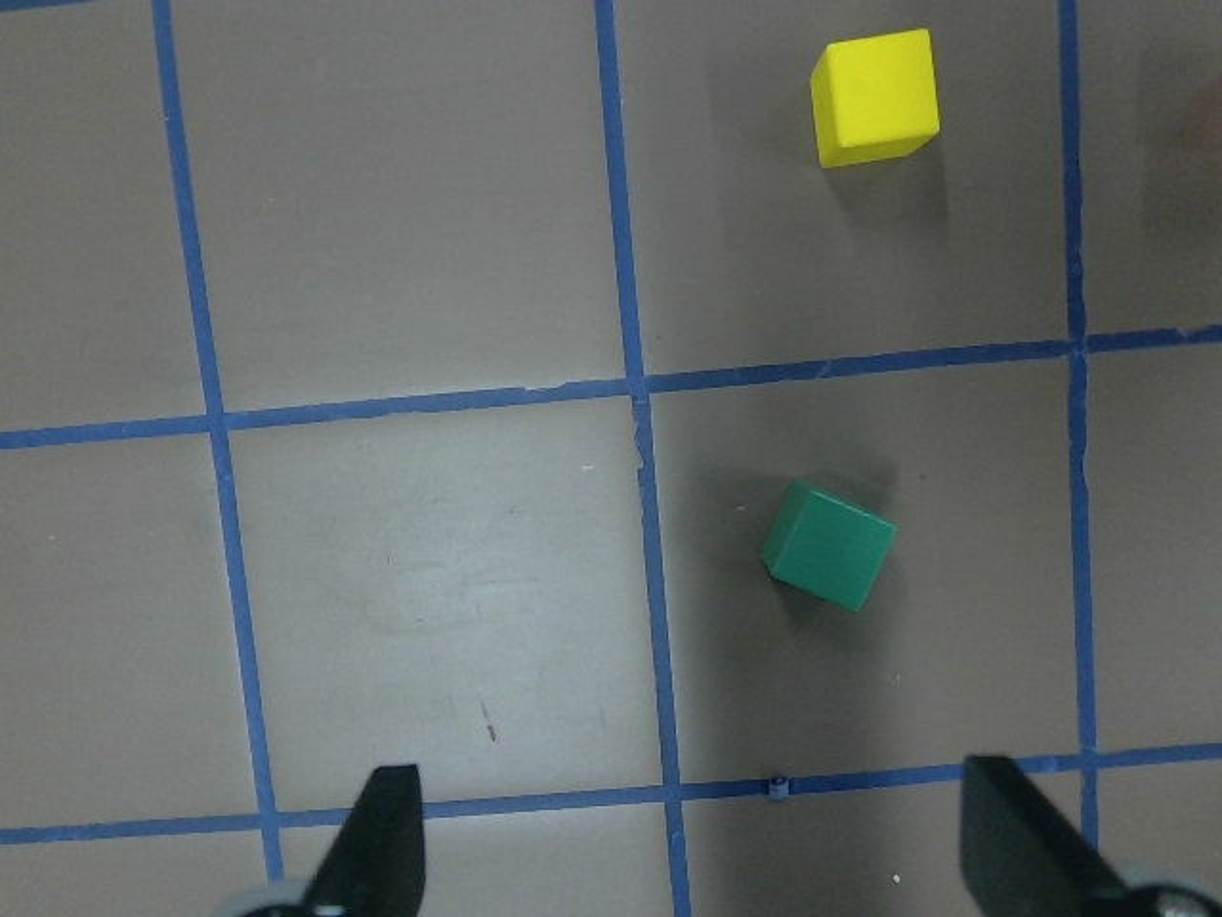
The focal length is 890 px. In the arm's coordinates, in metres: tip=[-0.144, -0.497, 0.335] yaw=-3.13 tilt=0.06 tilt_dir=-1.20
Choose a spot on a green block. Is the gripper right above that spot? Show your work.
Green block: at (829, 545)
Spot straight below the gripper: (655, 526)
Error right in the image ≈ 0.087 m
Error up in the image ≈ -0.003 m
Image right, in the arm's axes = (cos(yaw), sin(yaw)) = (cos(-3.13), sin(-3.13)) = (-1.000, -0.012)
Image up, in the arm's axes = (-sin(yaw), cos(yaw)) = (0.012, -1.000)
Move = error right * image right + error up * image up = 0.087 * (-1.000, -0.012) + (-0.003) * (0.012, -1.000) = (-0.087, 0.002) m
Goal = tip + move = (-0.144, -0.497) + (-0.087, 0.002) = (-0.231, -0.495) m
Distance to move = sqrt((-0.087)^2 + 0.002^2) = 0.087 m
Lined up (within 0.02 m)? 0.087 >= 0.02, so no
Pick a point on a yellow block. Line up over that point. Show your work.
Yellow block: at (871, 85)
Spot straight below the gripper: (655, 526)
Error right in the image ≈ 0.107 m
Error up in the image ≈ 0.221 m
Image right, in the arm's axes = (cos(yaw), sin(yaw)) = (cos(-3.13), sin(-3.13)) = (-1.000, -0.012)
Image up, in the arm's axes = (-sin(yaw), cos(yaw)) = (0.012, -1.000)
Move = error right * image right + error up * image up = 0.107 * (-1.000, -0.012) + 0.221 * (0.012, -1.000) = (-0.104, -0.222) m
Goal = tip + move = (-0.144, -0.497) + (-0.104, -0.222) = (-0.248, -0.719) m
Distance to move = sqrt((-0.104)^2 + (-0.222)^2) = 0.245 m
Already lined up (within 0.02 m)? 0.245 >= 0.02, so no
